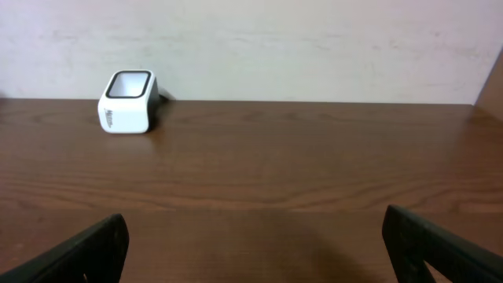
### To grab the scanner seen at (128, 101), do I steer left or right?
left

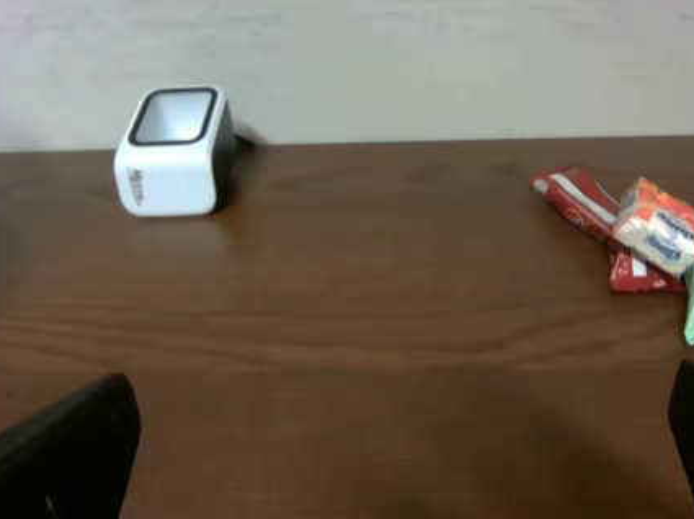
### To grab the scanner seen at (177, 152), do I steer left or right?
left

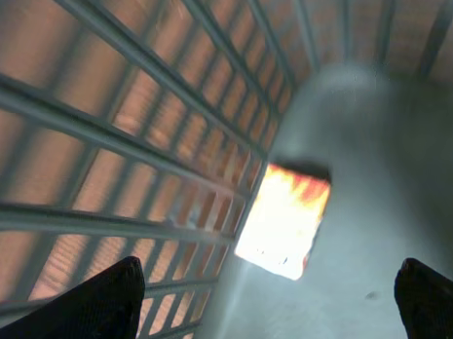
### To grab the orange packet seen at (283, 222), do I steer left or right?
right

